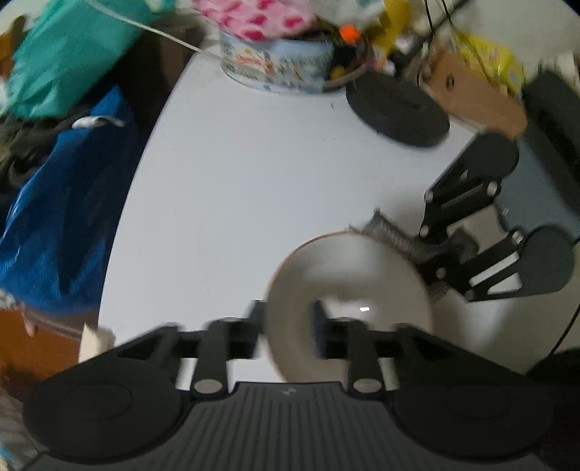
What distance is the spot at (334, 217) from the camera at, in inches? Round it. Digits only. 10
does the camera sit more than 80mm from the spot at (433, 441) No.
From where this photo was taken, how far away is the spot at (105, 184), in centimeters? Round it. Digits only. 32
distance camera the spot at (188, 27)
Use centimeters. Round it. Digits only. 33
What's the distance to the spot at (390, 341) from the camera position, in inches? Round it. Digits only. 3
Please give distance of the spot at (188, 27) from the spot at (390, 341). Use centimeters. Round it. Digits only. 51
